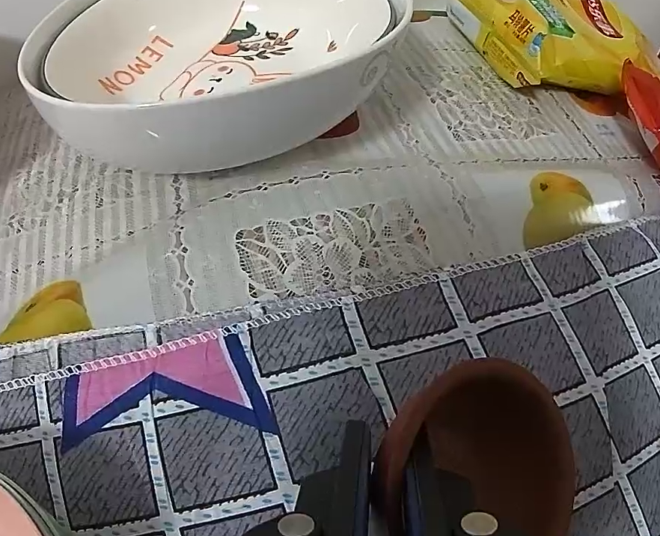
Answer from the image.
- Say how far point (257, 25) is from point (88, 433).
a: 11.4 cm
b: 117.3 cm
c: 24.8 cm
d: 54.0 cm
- c
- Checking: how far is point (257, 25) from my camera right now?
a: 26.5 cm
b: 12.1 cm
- a
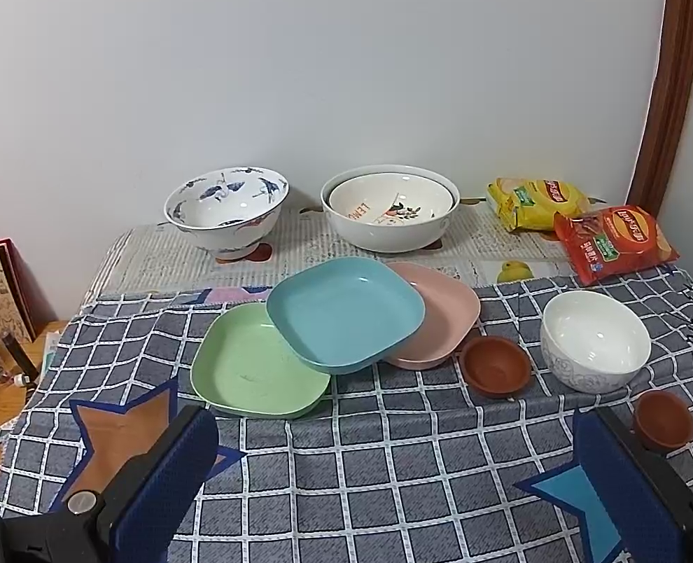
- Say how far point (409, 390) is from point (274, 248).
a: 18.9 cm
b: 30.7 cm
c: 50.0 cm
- b
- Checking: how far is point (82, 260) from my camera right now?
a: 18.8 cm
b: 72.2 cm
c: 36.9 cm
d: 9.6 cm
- b
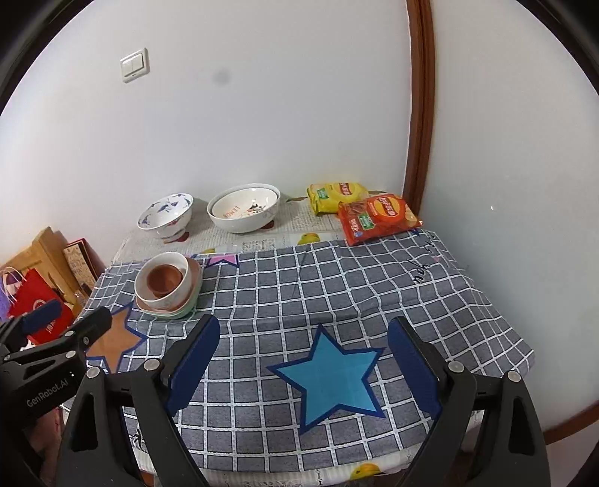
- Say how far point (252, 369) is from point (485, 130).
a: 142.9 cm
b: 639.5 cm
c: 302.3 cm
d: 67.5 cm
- d
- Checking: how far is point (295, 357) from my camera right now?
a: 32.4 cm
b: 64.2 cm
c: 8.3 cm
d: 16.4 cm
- a
